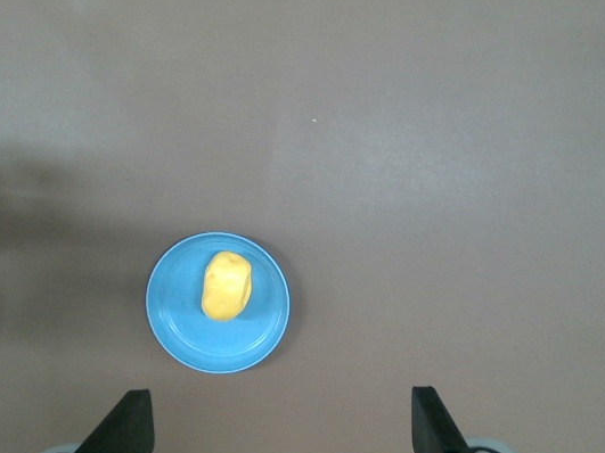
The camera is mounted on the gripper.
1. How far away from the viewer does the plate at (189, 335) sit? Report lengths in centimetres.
Close to 62.4 cm.
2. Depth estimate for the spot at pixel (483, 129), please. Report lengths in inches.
The spot at pixel (483, 129) sits about 23.3 in away.
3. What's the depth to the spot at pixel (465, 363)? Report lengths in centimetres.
Roughly 61.7 cm.
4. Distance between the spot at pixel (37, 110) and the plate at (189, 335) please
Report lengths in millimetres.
Estimated: 377 mm.
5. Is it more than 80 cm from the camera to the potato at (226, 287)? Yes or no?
No.
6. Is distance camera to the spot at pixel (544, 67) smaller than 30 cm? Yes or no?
No.
